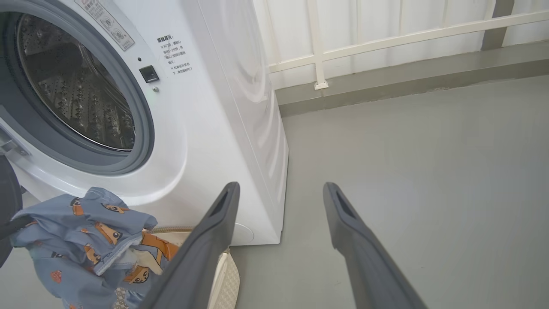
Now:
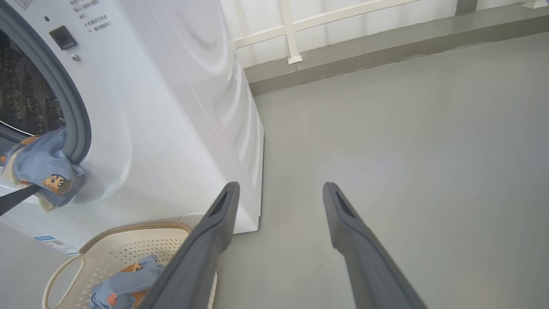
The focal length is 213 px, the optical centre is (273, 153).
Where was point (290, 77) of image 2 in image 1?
[315, 102]
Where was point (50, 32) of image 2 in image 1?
[140, 69]
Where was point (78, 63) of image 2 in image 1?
[156, 94]
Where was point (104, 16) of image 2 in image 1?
[188, 63]
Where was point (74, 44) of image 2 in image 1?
[157, 79]
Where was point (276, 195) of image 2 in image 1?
[297, 212]
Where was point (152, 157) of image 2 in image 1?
[201, 170]
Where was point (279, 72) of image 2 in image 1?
[306, 97]
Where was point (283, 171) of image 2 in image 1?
[305, 190]
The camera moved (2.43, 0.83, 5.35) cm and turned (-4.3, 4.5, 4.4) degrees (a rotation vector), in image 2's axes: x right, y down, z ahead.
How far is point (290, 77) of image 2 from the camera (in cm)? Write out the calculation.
In image 1: (315, 102)
Lens distortion: small
With the camera's turn undone = (315, 102) rotated by (4.3, -4.5, -4.4) degrees = (294, 83)
Shift in y = 83 - 77 = 6 px, too small to triangulate
Estimated depth ≈ 97.6 cm
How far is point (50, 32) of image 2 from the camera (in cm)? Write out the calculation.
In image 1: (140, 69)
Lens distortion: too large to triangulate
Estimated depth ≈ 21.8 cm
